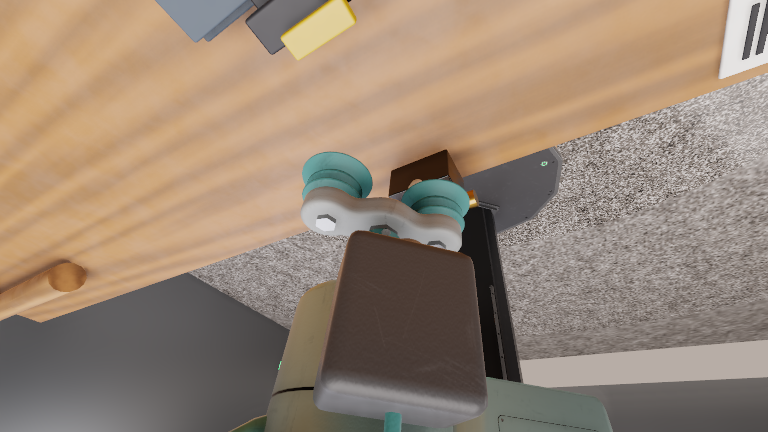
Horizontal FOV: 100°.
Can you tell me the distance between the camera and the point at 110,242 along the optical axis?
2.091ft

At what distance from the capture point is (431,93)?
13.77 inches

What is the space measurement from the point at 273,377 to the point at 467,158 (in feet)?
9.508

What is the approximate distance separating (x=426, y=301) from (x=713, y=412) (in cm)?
438.9

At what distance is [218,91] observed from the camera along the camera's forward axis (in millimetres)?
370

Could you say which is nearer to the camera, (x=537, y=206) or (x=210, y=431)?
(x=537, y=206)

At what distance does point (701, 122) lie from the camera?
3.805 feet

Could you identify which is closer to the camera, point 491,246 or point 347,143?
point 347,143

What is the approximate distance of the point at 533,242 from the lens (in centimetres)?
174.5

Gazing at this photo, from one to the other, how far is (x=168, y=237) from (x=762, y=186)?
210.5 cm

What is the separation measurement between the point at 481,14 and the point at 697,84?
0.747ft

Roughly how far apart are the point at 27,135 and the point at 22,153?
5.0cm

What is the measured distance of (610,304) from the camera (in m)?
2.156

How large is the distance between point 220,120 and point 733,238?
2.258m

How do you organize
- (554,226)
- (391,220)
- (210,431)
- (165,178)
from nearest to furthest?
1. (391,220)
2. (165,178)
3. (554,226)
4. (210,431)

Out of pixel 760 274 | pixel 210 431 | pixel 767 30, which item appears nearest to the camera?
pixel 767 30

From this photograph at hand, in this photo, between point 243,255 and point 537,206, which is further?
point 243,255

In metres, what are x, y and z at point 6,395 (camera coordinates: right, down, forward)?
(-1.720, 0.818, 1.481)

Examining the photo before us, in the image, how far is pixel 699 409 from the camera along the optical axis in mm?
2927

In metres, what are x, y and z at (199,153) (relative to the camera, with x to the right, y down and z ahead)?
(-0.252, -0.085, 0.443)

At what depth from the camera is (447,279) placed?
74 mm

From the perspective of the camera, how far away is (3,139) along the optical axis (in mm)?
456

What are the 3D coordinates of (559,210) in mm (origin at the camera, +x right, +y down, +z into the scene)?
(836, -26, 1549)
